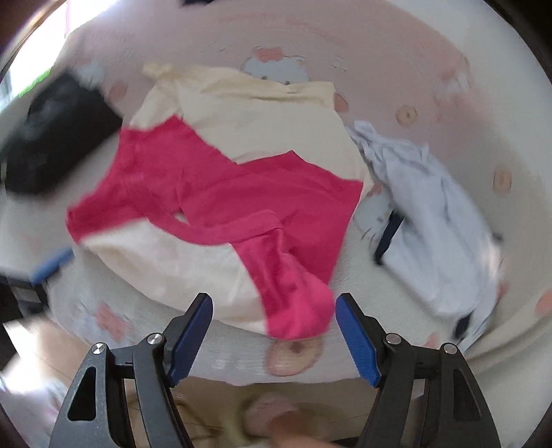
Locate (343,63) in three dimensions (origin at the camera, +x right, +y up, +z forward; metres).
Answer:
(0.176, 0.454, 0.398)

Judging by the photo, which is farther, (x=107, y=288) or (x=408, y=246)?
(x=408, y=246)

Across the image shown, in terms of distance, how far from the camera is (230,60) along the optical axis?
0.379 m

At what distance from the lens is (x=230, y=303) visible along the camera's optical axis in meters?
0.183

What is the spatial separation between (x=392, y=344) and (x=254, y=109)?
1.475 feet

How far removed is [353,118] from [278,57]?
0.263 m

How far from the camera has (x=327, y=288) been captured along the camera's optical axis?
0.179m

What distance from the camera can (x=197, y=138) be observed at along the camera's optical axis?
30.4 centimetres

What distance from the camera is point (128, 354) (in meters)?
0.059

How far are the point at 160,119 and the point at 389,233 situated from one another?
460mm

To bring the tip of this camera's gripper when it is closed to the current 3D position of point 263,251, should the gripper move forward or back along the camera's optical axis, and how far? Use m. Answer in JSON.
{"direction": "forward", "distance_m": 0.069}

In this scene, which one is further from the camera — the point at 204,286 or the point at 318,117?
the point at 318,117

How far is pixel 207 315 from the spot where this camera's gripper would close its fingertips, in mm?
47

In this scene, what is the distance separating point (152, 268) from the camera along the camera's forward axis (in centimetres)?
18.6

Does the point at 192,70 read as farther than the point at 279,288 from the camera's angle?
Yes

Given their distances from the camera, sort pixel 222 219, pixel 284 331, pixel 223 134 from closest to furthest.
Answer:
pixel 284 331
pixel 222 219
pixel 223 134

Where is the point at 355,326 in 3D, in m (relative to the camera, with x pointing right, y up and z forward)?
(0.035, -0.040, 0.083)

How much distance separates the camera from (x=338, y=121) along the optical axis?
39.2cm

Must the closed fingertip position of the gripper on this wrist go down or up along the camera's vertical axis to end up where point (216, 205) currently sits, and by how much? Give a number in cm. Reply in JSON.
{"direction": "up", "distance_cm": 7.3}

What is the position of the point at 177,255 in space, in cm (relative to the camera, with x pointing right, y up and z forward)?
(-10.0, -1.9, 19.8)

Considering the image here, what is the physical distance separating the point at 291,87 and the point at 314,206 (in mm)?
366

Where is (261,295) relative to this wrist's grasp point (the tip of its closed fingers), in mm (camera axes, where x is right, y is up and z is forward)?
(-14, -16, 55)

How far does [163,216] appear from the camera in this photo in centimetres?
22.0

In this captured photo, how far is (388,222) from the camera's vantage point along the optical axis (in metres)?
0.289

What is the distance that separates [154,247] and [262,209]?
0.423ft

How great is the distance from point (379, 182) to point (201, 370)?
1.245 feet

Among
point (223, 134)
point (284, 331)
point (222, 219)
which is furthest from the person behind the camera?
point (223, 134)
